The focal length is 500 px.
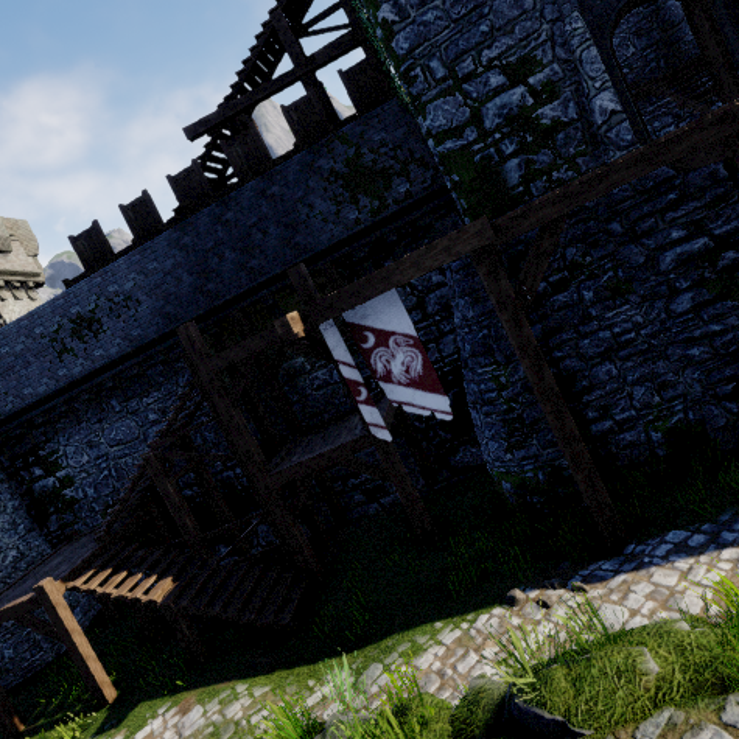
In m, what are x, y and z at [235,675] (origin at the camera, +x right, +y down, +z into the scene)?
(-2.72, 6.13, 10.41)

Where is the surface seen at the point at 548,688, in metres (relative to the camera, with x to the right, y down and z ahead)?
(1.61, 2.85, 4.75)

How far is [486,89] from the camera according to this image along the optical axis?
398 inches

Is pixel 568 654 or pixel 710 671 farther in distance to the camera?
pixel 568 654

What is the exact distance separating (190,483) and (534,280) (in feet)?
42.2

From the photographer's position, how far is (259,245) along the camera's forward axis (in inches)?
542

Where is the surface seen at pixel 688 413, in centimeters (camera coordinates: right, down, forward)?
(615, 79, 990)

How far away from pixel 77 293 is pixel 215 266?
464cm

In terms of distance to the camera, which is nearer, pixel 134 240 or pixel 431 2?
pixel 431 2

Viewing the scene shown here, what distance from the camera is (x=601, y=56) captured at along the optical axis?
1020cm

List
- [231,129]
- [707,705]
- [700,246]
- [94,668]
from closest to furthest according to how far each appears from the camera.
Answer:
1. [707,705]
2. [700,246]
3. [94,668]
4. [231,129]

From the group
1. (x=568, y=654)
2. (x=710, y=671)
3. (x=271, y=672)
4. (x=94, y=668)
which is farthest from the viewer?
(x=94, y=668)

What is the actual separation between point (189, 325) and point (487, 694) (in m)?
9.07

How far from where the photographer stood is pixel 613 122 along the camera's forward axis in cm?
963

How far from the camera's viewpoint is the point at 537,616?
8.02 m

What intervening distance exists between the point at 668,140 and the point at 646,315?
3664mm

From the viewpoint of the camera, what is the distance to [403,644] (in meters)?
8.87

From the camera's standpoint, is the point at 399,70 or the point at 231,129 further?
the point at 231,129

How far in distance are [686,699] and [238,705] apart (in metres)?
8.13

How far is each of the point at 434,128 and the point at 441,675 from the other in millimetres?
10225

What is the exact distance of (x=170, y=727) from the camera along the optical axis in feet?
32.2

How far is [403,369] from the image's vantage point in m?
9.35

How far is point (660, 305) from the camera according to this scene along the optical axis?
9.84 meters
